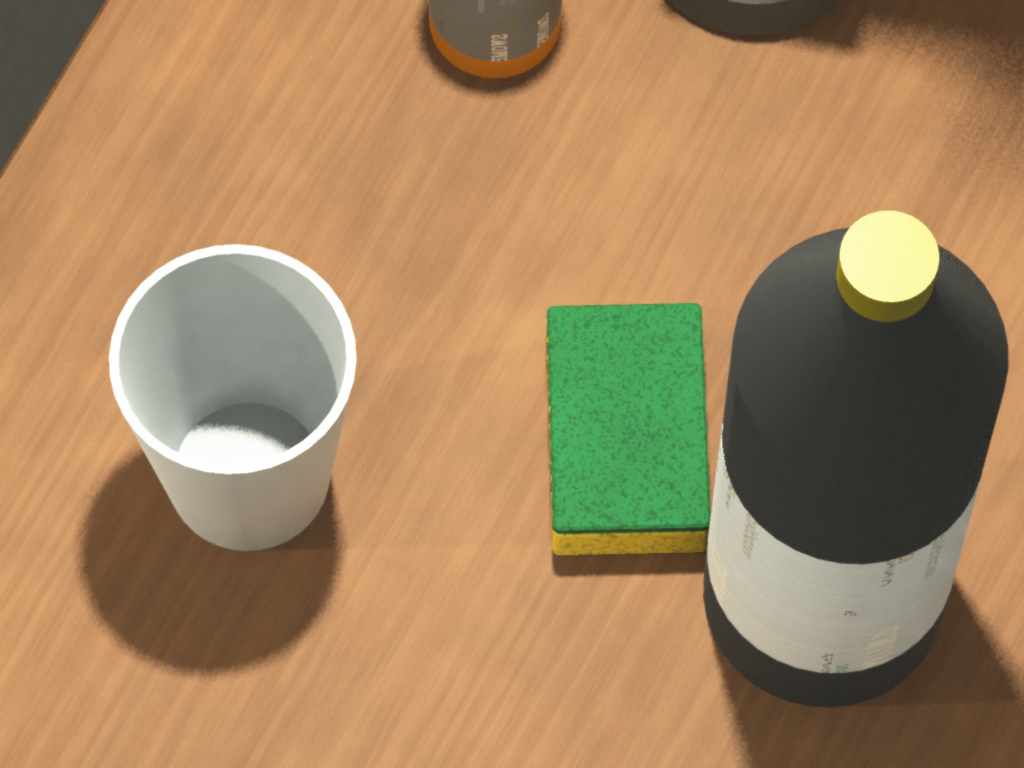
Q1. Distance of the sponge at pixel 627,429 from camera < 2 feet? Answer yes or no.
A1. no

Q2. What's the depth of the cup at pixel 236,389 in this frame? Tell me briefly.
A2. Depth: 5.7 feet.

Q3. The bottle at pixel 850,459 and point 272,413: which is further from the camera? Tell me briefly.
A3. Looks like point 272,413.

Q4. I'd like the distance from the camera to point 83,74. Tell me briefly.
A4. 5.9 feet.

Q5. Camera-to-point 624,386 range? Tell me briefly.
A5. Estimated at 5.7 feet.

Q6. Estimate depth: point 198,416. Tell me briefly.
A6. That's 5.7 feet.

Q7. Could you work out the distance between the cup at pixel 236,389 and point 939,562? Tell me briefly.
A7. Just about 0.9 feet.

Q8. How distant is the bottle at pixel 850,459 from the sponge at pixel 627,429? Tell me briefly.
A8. They're about 0.8 feet apart.

